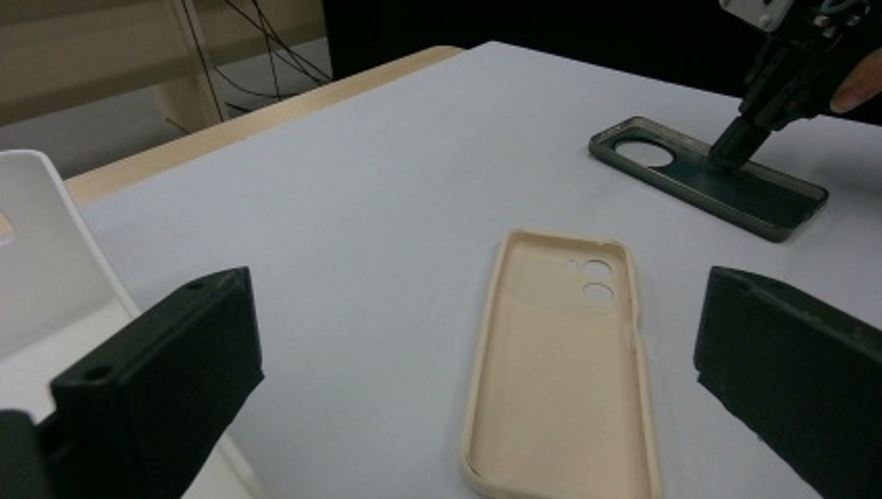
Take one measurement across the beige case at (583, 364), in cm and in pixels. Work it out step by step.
Real size ≈ 8.8 cm
Opposite edges: (475, 364), (643, 364)
Apparent size = 643 - 475 = 168 px
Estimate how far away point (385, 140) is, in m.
0.427
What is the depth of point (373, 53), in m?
1.489
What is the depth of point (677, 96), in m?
0.484
